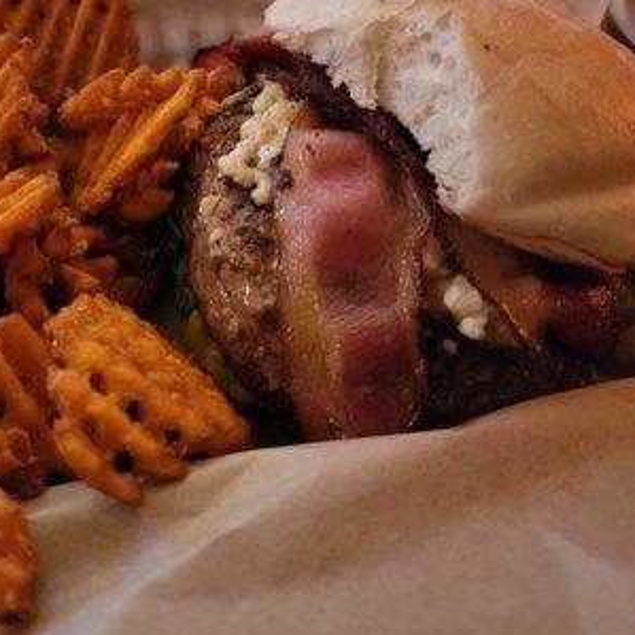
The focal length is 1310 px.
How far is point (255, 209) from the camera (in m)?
0.31
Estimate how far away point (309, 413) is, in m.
0.30
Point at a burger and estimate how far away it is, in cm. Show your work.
Position in the image: (419, 198)
Endpoints: (202, 355), (619, 45)
Span in the image = sqrt((619 - 202)^2 + (355 - 45)^2) = 520 px
Real span ≈ 11.6 cm
Depth = focal length * real span / span in the image = 1310 * 11.6 / 520 = 29.2 cm
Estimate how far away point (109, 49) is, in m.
0.37
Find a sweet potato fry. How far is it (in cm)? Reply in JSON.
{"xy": [41, 7], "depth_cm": 36.9}
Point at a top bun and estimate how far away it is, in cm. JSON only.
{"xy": [500, 100], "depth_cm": 27.7}
